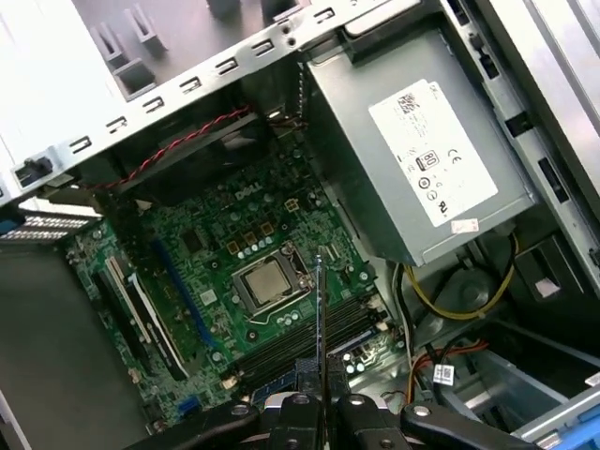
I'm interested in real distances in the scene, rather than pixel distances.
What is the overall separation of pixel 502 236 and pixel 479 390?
0.523ft

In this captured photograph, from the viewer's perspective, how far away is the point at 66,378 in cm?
27.5

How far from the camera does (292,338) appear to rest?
345 millimetres

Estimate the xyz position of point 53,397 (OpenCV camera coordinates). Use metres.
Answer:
(-0.169, 0.117, 0.255)

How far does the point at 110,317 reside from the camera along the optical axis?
1.137 ft

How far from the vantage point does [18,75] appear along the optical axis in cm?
37.1

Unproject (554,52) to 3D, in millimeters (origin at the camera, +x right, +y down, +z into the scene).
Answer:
(137, -95, 197)

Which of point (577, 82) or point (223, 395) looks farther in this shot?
point (223, 395)

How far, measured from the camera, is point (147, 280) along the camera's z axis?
0.287 meters

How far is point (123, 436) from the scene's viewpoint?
0.982ft

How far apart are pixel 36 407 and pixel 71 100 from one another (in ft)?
0.936

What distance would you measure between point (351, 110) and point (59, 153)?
16.0cm

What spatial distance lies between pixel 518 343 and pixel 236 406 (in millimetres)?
271

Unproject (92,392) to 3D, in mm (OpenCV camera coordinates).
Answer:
(-164, 130, 294)

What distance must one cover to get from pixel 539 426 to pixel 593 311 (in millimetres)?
75

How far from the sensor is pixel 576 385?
8.73 inches

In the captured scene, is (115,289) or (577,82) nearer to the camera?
(577,82)

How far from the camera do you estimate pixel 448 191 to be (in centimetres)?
21.1

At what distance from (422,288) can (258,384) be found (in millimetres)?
180

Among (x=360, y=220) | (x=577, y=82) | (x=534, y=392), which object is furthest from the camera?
(x=360, y=220)

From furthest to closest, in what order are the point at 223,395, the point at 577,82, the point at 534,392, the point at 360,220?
the point at 223,395, the point at 360,220, the point at 534,392, the point at 577,82

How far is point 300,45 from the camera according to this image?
200 millimetres

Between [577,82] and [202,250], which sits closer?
[577,82]
